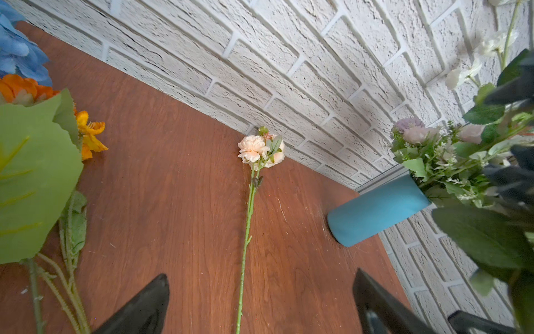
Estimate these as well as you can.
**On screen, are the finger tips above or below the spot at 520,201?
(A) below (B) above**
(A) below

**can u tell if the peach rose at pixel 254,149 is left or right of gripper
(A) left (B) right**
(A) left

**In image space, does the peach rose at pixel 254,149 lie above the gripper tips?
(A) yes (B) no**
(A) yes

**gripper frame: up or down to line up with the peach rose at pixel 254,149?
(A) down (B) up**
(A) down

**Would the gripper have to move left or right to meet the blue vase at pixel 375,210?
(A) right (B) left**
(A) right

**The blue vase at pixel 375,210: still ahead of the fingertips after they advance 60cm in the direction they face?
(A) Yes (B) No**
(B) No

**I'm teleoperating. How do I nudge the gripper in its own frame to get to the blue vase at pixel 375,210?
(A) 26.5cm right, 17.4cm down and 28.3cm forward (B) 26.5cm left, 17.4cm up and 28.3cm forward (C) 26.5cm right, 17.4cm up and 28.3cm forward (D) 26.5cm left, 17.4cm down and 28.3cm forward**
(A) 26.5cm right, 17.4cm down and 28.3cm forward

